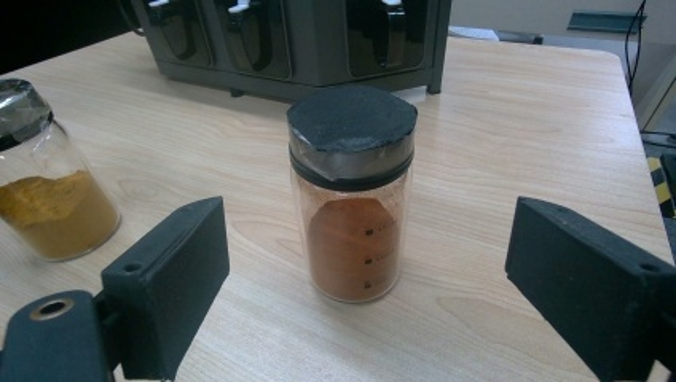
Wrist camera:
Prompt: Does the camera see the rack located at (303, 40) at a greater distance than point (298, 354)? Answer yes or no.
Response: yes

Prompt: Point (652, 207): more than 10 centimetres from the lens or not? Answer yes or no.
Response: yes

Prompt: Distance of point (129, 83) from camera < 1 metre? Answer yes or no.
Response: yes

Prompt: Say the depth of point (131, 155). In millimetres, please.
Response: 359 millimetres

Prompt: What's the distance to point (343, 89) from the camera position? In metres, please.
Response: 0.179 metres

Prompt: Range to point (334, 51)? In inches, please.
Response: 14.1 inches

